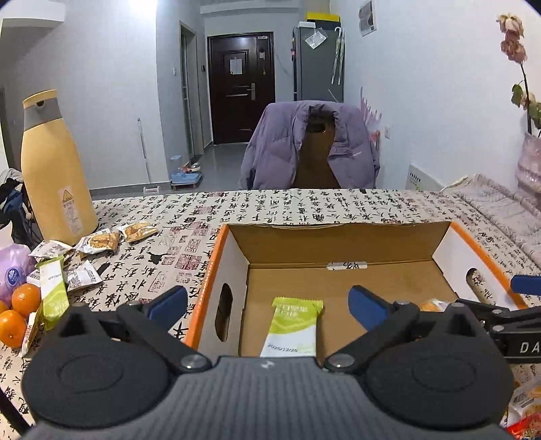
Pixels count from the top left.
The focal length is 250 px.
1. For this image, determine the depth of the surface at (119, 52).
About 181.0 cm from the camera.
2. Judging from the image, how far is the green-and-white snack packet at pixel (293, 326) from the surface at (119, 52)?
Estimated: 291.5 cm.
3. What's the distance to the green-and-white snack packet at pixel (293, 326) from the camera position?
That's 23.4 cm.
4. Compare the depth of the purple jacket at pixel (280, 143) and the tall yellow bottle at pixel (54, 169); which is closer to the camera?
The tall yellow bottle is nearer the lens.
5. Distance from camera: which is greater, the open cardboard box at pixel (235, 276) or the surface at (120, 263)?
The surface at (120, 263), by depth.
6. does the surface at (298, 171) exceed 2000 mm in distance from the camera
No
